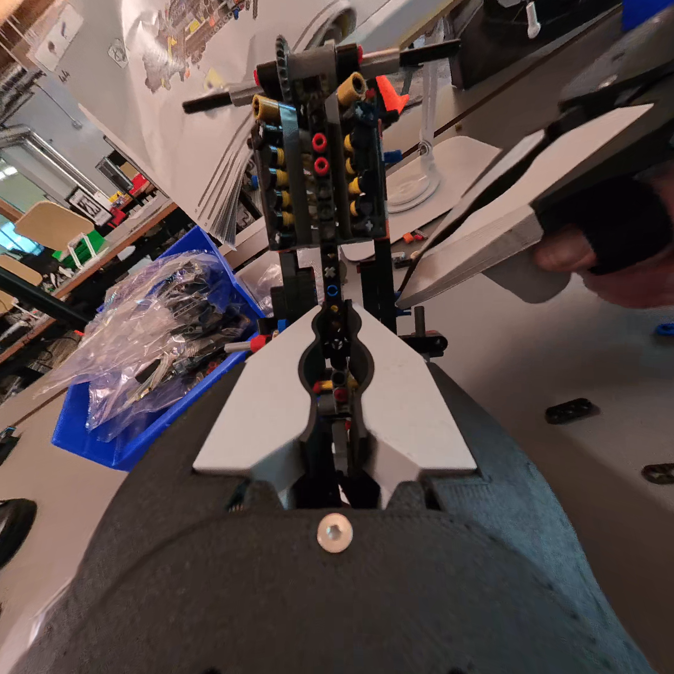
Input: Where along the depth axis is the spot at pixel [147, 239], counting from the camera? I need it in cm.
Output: 167.1 cm
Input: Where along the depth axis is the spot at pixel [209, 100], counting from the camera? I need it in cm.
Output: 12.7 cm
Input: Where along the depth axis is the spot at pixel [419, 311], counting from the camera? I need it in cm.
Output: 14.5 cm
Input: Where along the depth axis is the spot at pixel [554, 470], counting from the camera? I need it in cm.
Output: 15.7 cm
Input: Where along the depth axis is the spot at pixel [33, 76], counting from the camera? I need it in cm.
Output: 452.2 cm
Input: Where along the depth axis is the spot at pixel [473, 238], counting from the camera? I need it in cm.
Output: 11.6 cm
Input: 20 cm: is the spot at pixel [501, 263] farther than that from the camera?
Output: No
